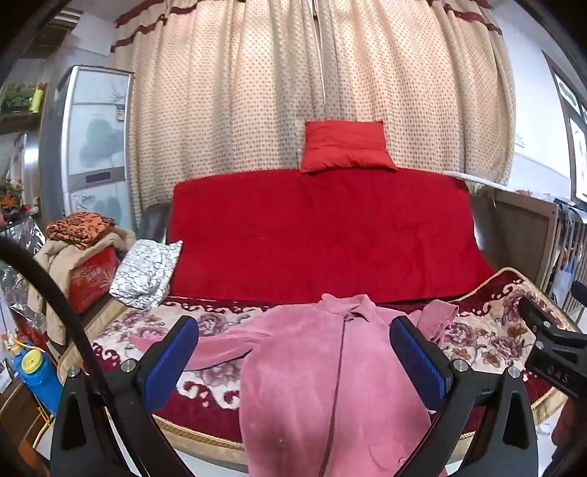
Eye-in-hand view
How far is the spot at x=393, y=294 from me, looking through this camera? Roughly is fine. 71 cm
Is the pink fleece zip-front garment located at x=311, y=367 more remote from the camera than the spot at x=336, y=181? no
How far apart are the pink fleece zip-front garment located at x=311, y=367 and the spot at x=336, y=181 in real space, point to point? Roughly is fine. 69 cm
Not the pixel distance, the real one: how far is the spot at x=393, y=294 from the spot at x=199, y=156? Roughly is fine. 116 cm
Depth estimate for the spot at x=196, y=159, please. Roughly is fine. 109 cm
